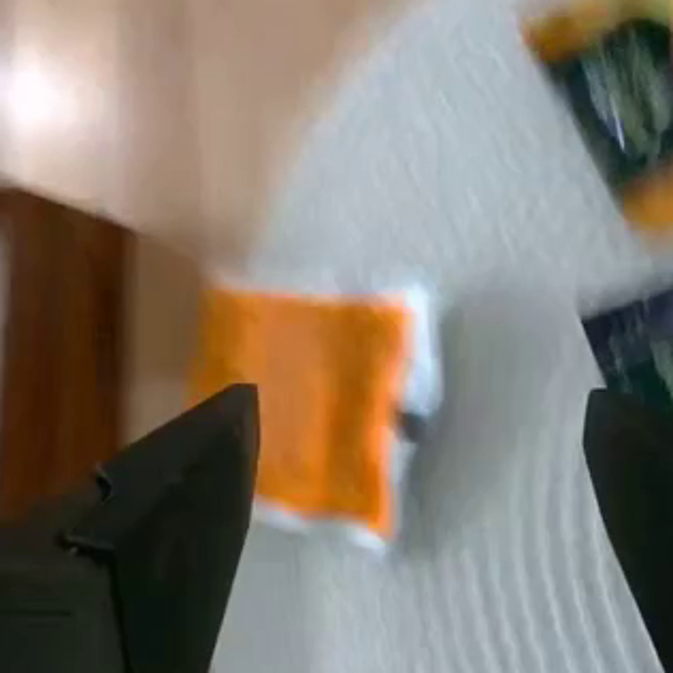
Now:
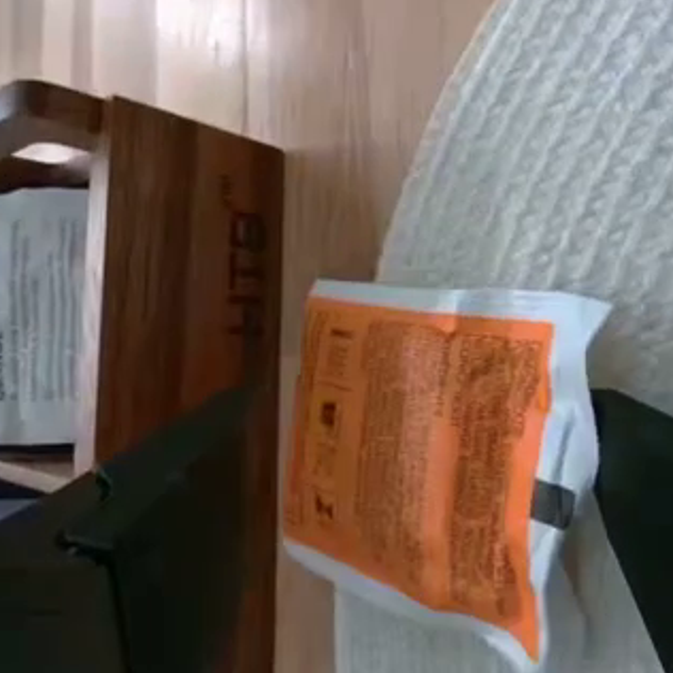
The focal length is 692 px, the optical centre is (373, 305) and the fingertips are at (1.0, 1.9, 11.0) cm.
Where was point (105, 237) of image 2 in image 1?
[7, 301]
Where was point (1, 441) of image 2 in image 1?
out of view
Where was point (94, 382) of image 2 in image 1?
out of view
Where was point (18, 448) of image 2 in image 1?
out of view
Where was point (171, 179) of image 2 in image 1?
[51, 253]
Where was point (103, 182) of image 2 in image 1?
out of view
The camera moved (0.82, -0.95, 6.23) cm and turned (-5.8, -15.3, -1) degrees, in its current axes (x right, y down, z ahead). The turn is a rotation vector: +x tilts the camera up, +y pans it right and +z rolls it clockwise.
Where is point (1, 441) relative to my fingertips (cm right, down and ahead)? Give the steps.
Match in image 1: out of view, so can't triangulate
Depth ≈ 17.7 cm
Right of the camera = (x - centre x) × depth / focal length = (1 - 373) × 17.7 / 692 = -9.5 cm
Down from the camera = (y - centre y) × depth / focal length = (441 - 305) × 17.7 / 692 = 3.5 cm
Offset = (right, down, depth) - fingertips = (-9.5, 3.5, 17.7) - (1.0, 1.9, 11.0) = (-10.5, 1.6, 6.7) cm
Between the fingers? no
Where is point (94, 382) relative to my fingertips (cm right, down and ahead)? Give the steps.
Match in image 1: out of view, so can't triangulate
Depth ≈ 14.5 cm
Right of the camera = (x - centre x) × depth / focal length = (94 - 373) × 14.5 / 692 = -5.8 cm
Down from the camera = (y - centre y) × depth / focal length = (382 - 305) × 14.5 / 692 = 1.6 cm
Offset = (right, down, depth) - fingertips = (-5.8, 1.6, 14.5) - (1.0, 1.9, 11.0) = (-6.8, -0.3, 3.5) cm
Between the fingers? no
